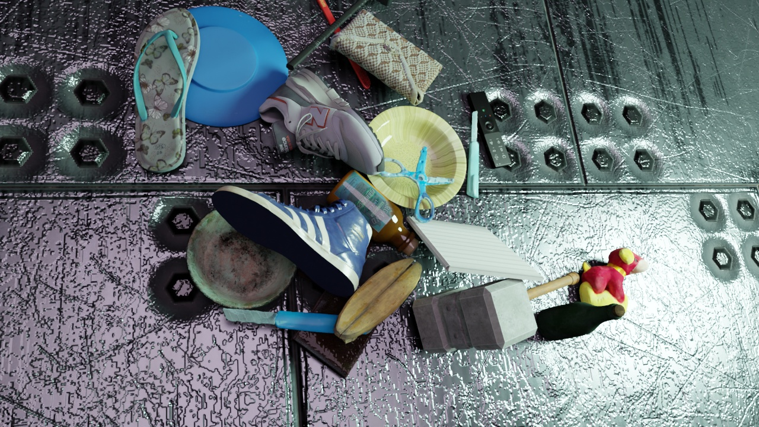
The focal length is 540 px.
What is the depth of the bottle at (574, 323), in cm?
84.1
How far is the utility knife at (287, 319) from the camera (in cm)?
77.3
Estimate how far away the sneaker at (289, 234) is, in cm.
77.3
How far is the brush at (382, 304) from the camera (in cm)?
80.4
